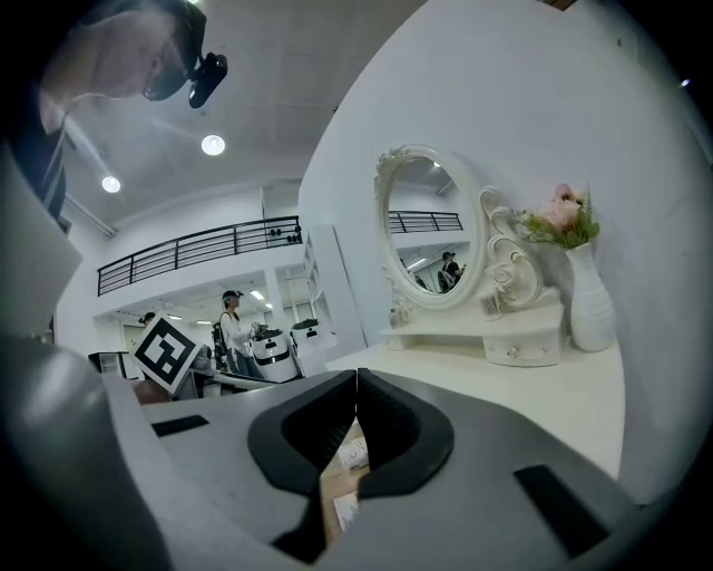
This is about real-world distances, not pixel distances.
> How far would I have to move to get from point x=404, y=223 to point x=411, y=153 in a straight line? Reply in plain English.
The estimated distance from point x=411, y=153 to point x=404, y=223 is 0.293 meters.
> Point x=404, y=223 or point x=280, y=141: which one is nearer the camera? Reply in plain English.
Weighing point x=404, y=223 against point x=280, y=141 for camera distance, the nearer is point x=404, y=223.
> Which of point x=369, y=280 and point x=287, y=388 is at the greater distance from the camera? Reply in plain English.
Of point x=369, y=280 and point x=287, y=388, the camera is farther from point x=369, y=280.
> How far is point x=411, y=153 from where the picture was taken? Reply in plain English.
Measured from the camera, point x=411, y=153 is 0.511 meters away.
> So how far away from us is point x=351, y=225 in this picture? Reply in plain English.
In camera coordinates, point x=351, y=225 has a depth of 1.262 meters.
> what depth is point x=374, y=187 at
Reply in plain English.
Point x=374, y=187 is at a depth of 0.752 meters.
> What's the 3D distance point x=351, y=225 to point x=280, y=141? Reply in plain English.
The 3D distance between point x=351, y=225 and point x=280, y=141 comes to 3.943 meters.
